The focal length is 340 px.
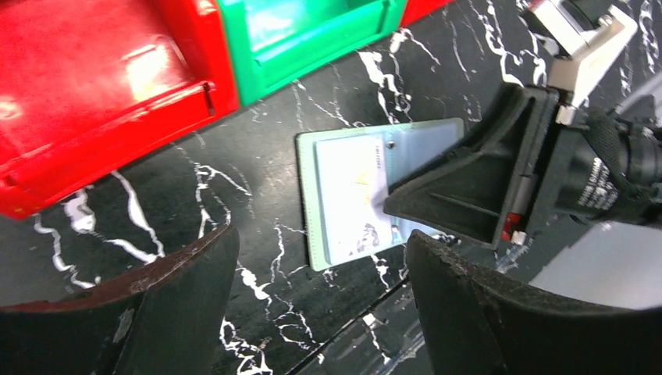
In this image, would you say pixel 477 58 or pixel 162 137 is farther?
pixel 477 58

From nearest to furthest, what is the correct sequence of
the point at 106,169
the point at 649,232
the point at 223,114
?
the point at 106,169 → the point at 223,114 → the point at 649,232

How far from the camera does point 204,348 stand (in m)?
0.109

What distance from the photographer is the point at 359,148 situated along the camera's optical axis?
0.258 meters

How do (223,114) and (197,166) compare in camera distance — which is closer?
(223,114)

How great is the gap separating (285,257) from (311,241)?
0.076ft

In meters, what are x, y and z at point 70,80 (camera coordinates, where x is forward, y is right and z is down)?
(0.178, -0.136, -0.059)

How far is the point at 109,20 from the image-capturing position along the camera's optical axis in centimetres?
18.1

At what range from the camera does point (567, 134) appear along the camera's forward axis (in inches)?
7.28

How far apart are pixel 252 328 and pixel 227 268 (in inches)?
5.46

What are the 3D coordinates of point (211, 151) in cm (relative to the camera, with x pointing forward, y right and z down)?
(21.7, -7.3, -2.6)

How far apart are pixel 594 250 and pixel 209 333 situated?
0.540 m

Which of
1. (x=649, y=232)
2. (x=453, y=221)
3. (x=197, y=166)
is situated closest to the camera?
(x=197, y=166)

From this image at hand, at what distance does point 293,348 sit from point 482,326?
0.732 feet

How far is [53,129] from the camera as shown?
17.8cm

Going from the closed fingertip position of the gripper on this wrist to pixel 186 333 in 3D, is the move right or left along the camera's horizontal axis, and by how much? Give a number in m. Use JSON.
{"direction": "left", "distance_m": 0.037}

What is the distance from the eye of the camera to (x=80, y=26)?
17.6cm

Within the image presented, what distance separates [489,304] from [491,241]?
0.163m

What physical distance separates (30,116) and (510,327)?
0.746 ft

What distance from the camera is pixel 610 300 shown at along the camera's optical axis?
0.509 m

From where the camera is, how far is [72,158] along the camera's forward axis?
150 mm

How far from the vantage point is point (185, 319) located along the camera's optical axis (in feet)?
0.308

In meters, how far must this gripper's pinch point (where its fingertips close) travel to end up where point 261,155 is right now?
0.102

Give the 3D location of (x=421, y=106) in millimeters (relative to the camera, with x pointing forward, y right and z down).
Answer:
(287, 82, -72)

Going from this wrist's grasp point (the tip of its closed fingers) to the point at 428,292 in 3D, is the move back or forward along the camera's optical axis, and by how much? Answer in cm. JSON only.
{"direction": "back", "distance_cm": 3.4}

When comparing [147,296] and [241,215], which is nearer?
[147,296]

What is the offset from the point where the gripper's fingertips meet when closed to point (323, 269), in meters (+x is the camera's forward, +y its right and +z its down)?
(0.121, 0.001, 0.045)
